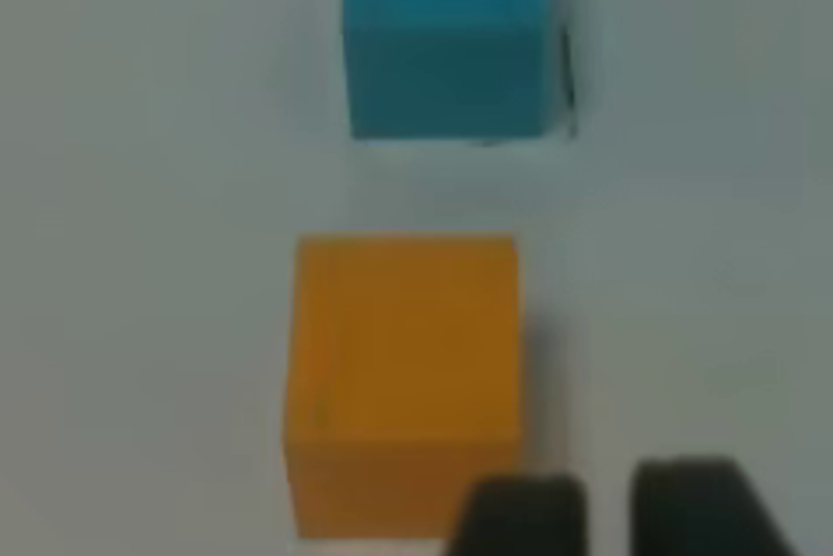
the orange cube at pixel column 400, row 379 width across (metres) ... 0.040
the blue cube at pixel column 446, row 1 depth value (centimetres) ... 41.7
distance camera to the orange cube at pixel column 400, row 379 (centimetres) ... 36.6
